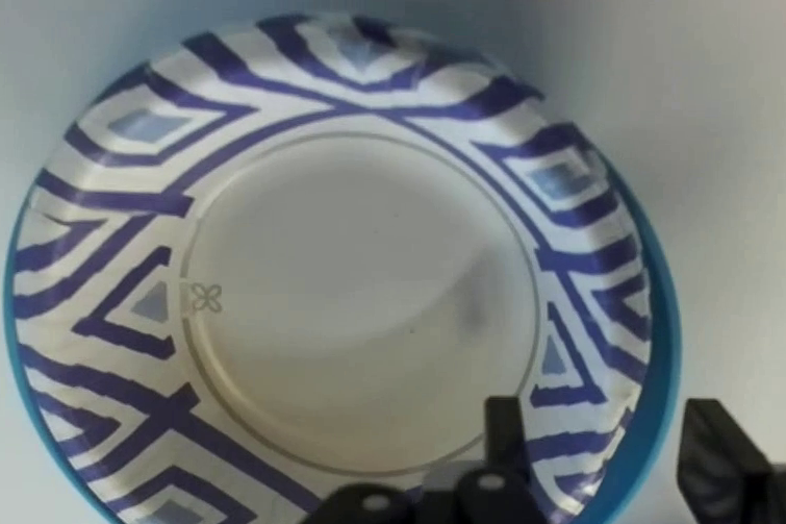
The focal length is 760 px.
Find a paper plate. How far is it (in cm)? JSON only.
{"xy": [327, 257], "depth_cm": 21.2}
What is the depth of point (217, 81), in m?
0.15
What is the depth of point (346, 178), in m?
0.20
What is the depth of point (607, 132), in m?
0.23
